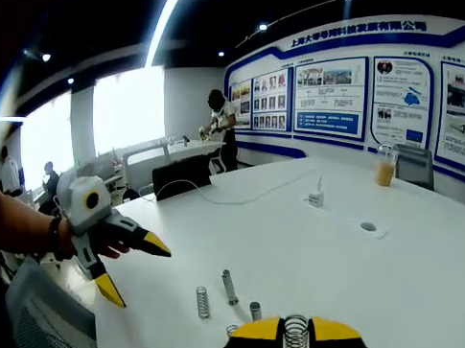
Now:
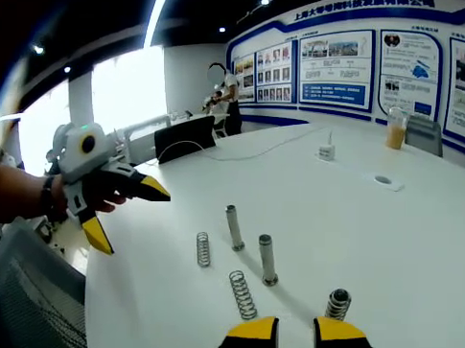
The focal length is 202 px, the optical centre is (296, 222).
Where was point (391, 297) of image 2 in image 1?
hidden
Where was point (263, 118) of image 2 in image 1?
[258, 145]
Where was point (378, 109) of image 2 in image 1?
[370, 138]
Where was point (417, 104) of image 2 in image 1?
[409, 132]
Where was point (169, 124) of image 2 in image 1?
[166, 151]
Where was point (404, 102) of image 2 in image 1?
[395, 130]
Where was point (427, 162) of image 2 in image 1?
[415, 198]
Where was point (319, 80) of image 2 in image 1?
[314, 108]
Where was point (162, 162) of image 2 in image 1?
[160, 199]
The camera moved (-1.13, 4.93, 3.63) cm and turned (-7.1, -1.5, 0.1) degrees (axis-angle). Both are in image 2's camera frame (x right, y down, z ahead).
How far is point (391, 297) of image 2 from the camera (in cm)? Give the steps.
In image 1: hidden, so can't triangulate
Estimated depth ≈ 18.5 cm
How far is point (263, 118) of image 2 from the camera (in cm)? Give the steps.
In image 1: (258, 145)
Lens distortion: too large to triangulate
Estimated depth ≈ 349.0 cm
